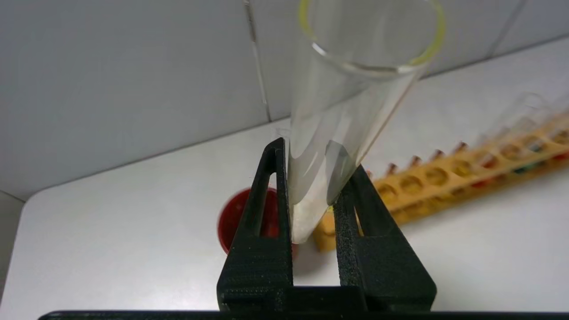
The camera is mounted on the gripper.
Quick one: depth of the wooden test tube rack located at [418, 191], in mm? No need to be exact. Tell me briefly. I'd estimate 289 mm.
